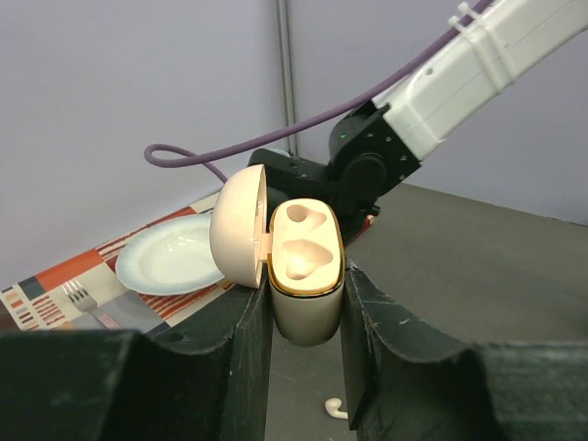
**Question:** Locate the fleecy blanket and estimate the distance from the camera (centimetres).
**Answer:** I can't tell, because I don't see any fleecy blanket.

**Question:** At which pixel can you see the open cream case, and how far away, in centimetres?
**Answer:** (304, 248), 11.8 centimeters

